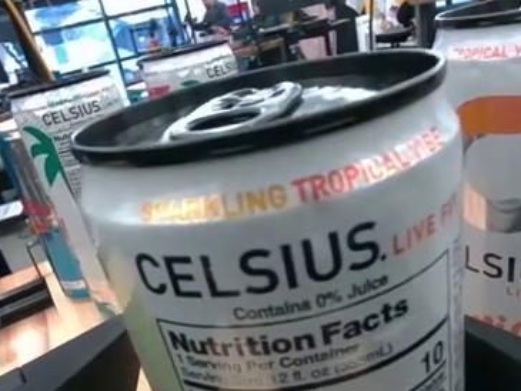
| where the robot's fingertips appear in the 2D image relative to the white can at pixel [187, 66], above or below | Below. |
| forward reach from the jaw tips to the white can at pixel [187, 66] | 18 cm. |
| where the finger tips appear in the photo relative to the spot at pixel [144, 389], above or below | Above. |
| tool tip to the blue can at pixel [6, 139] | 26 cm. |
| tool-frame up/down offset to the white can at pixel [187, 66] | 6 cm up. |
